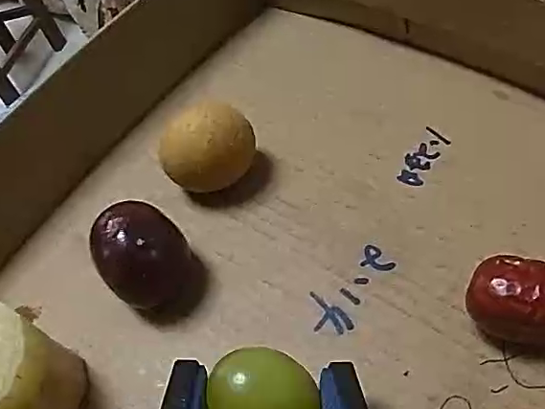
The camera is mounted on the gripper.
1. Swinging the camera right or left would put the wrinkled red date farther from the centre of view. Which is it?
left
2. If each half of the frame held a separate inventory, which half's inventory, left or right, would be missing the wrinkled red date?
left
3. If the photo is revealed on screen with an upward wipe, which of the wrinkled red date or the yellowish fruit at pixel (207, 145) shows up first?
the wrinkled red date
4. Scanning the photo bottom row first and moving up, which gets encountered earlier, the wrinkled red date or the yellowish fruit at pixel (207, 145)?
the wrinkled red date
